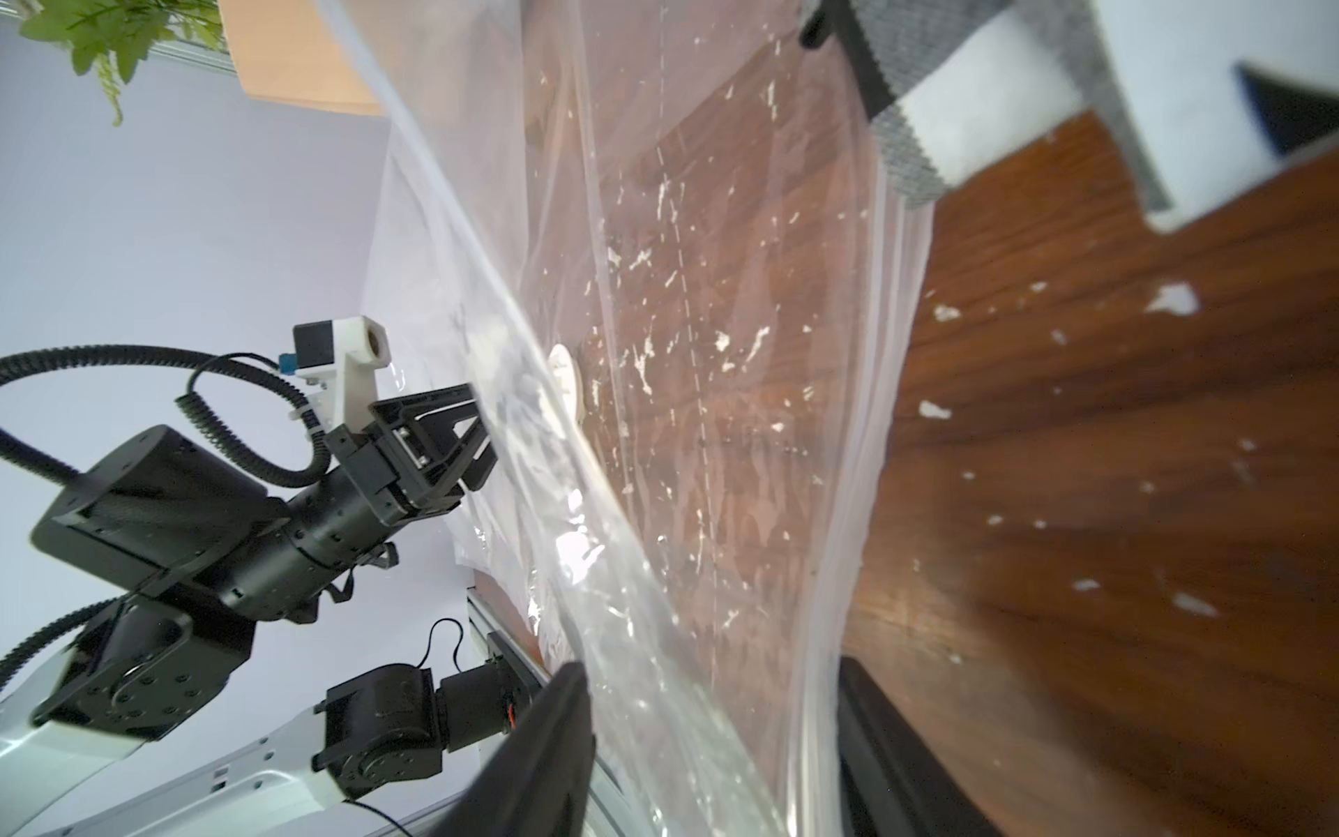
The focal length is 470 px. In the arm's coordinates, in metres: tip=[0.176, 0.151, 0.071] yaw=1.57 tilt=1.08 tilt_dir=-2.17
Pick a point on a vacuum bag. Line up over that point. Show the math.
Vacuum bag: pixel (725, 434)
Spot straight below the gripper: (867, 630)
Gap right in the picture ~ -0.054 m
Gap up in the picture ~ 0.050 m
Picture right, in the arm's axes = (cos(yaw), sin(yaw)) = (cos(1.57), sin(1.57)) = (0.001, 1.000)
Picture up, in the arm's axes = (-sin(yaw), cos(yaw)) = (-1.000, 0.001)
Move = gap right * picture right + gap up * picture up = -0.054 * (0.001, 1.000) + 0.050 * (-1.000, 0.001) = (-0.050, -0.054) m
Target = tip + move = (0.176, 0.151) + (-0.050, -0.054) = (0.126, 0.097) m
Distance to move = sqrt((-0.050)**2 + (-0.054)**2) = 0.074 m
Lined up already (within 0.02 m)? 0.074 >= 0.02, so no
